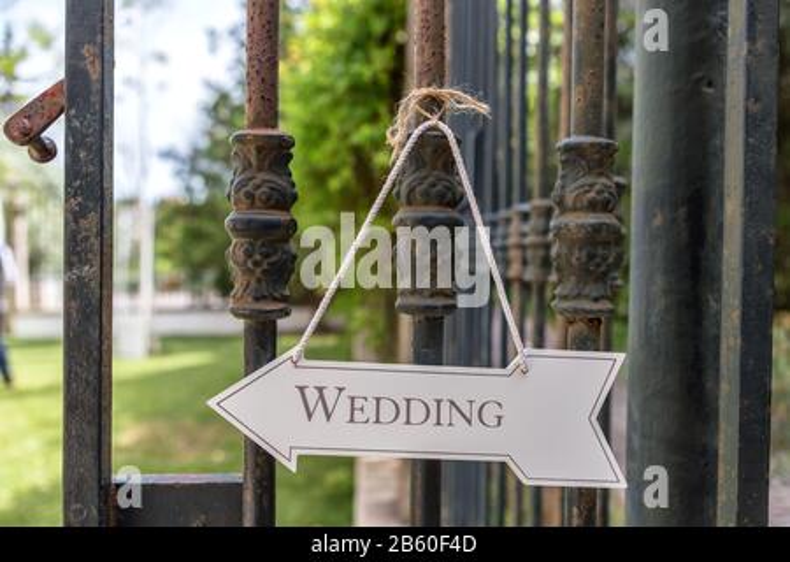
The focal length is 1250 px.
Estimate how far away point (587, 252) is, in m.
0.869
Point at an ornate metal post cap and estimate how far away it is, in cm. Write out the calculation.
Position in the image: (262, 223)
Edge pixels: (260, 320), (262, 129)
Apparent span = √((262 − 260)² + (320 − 129)²) = 191 px
Actual span ≈ 12.6 cm
Depth = focal length × actual span / apparent span = 1250 × 12.6 / 191 = 82.5 cm
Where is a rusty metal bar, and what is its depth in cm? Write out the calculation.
Position in the image: (185, 501)
Edge pixels: (116, 508), (241, 497)
Apparent span = √((241 − 116)² + (508 − 497)²) = 125 px
Actual span ≈ 8.7 cm
Depth = focal length × actual span / apparent span = 1250 × 8.7 / 125 = 87.0 cm
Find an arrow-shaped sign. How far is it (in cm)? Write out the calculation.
Position in the image: (438, 413)
Edge pixels: (209, 403), (596, 420)
Apparent span = √((596 − 209)² + (420 − 403)²) = 387 px
Actual span ≈ 24.5 cm
Depth = focal length × actual span / apparent span = 1250 × 24.5 / 387 = 79.1 cm
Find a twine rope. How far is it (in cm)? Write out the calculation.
Position in the image: (401, 158)
Edge pixels: (295, 362), (443, 92)
Apparent span = √((443 − 295)² + (362 − 92)²) = 308 px
Actual span ≈ 20.3 cm
Depth = focal length × actual span / apparent span = 1250 × 20.3 / 308 = 82.4 cm
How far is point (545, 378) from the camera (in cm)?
79.8
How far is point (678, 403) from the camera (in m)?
0.938
